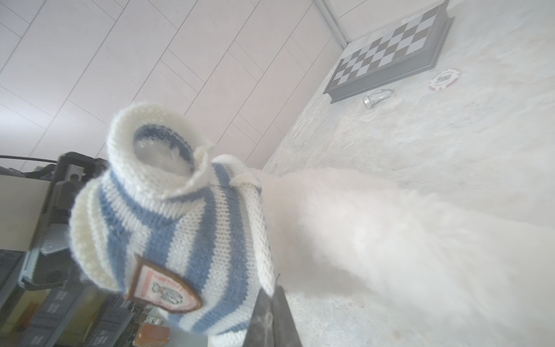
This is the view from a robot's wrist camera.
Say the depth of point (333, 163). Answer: Approx. 439 millimeters.
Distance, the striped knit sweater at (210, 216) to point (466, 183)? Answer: Approx. 314 millimeters.
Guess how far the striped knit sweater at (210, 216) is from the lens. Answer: Approx. 92 millimeters.
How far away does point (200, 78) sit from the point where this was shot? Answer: Approx. 623 millimeters.
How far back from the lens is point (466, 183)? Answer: Approx. 242 millimeters.
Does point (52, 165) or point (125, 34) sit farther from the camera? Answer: Point (125, 34).
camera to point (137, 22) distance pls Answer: Approx. 539 millimeters.
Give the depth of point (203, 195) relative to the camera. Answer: Approx. 92 millimeters.
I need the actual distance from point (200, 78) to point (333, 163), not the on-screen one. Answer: Approx. 493 millimeters.
